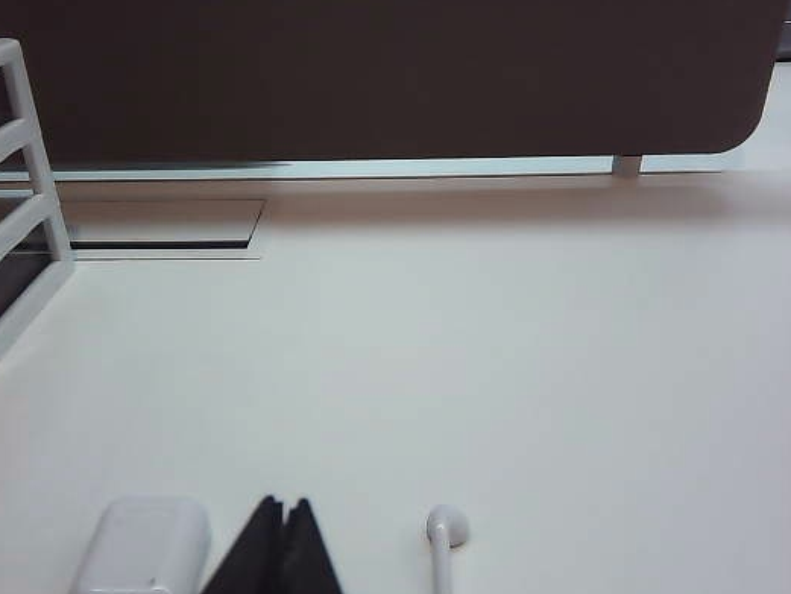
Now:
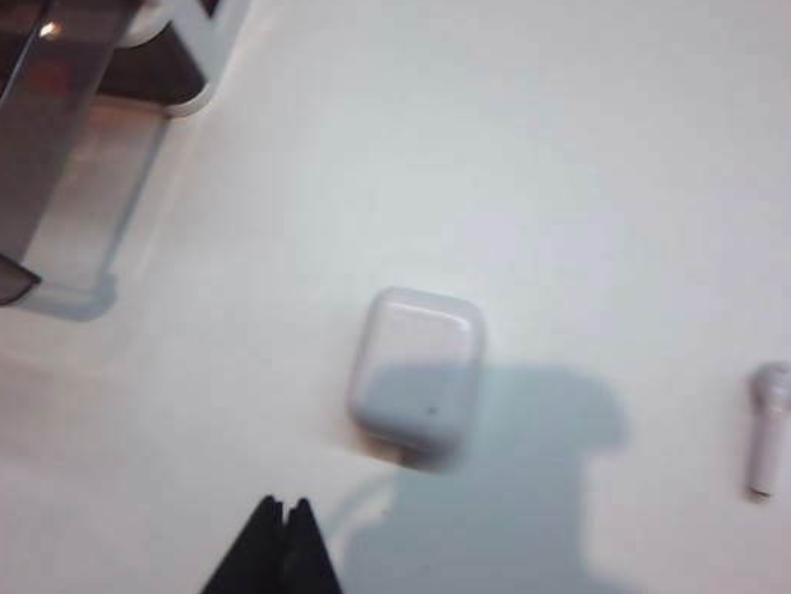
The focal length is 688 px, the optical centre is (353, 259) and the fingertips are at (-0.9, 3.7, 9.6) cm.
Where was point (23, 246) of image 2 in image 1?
out of view
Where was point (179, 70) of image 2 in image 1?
out of view
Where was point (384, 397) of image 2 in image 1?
[105, 578]
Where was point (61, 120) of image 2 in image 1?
out of view
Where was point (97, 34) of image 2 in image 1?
out of view
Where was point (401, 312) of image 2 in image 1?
[127, 509]
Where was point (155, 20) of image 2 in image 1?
out of view
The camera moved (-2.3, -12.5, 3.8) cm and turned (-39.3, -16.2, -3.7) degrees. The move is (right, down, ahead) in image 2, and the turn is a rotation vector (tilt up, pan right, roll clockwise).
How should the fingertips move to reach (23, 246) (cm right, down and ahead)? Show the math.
Match in image 1: out of view, so can't triangulate
Estimated depth ≈ 24.2 cm
Right of the camera = (x − centre x) × depth / focal length = (23 − 353) × 24.2 / 688 = -11.6 cm
Down from the camera = (y − centre y) × depth / focal length = (246 − 259) × 24.2 / 688 = -0.5 cm
Offset = (right, down, depth) − fingertips = (-11.6, -0.5, 24.2) − (-0.9, 3.7, 9.6) = (-10.7, -4.2, 14.6) cm
Is that point where the fingertips would close? no
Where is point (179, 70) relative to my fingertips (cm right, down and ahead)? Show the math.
Match in image 1: out of view, so can't triangulate
Estimated depth ≈ 31.0 cm
Right of the camera = (x − centre x) × depth / focal length = (179 − 353) × 31.0 / 688 = -7.8 cm
Down from the camera = (y − centre y) × depth / focal length = (70 − 259) × 31.0 / 688 = -8.5 cm
Offset = (right, down, depth) − fingertips = (-7.8, -8.5, 31.0) − (-0.9, 3.7, 9.6) = (-6.9, -12.2, 21.4) cm
Is that point where the fingertips would close? no
